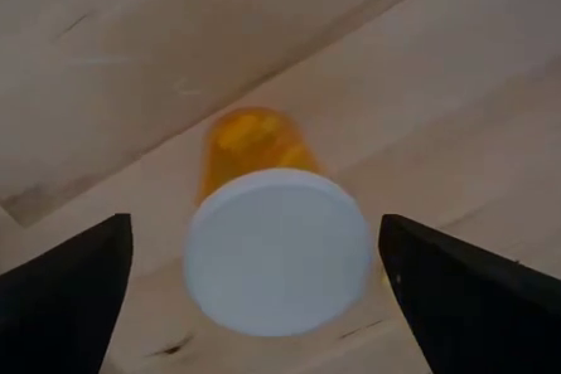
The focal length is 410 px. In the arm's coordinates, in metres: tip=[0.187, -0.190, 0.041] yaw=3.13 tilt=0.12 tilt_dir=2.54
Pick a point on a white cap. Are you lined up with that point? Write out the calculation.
White cap: at (276, 261)
Spot straight below the gripper: (262, 235)
Error right in the picture ≈ 0.000 m
Error up in the picture ≈ 0.003 m
Picture right, in the arm's axes = (cos(yaw), sin(yaw)) = (cos(3.13), sin(3.13)) = (-1.000, 0.012)
Picture up, in the arm's axes = (-sin(yaw), cos(yaw)) = (-0.012, -1.000)
Move = error right · picture right + error up · picture up = 0.000 · (-1.000, 0.012) + 0.003 · (-0.012, -1.000) = (0.000, -0.003) m
New position = tip + move = (0.187, -0.190) + (0.000, -0.003) = (0.187, -0.193) m
Length of the move = √(0.000² + (-0.003)²) = 0.003 m
Lined up (within 0.02 m)? 0.003 < 0.02, so yes
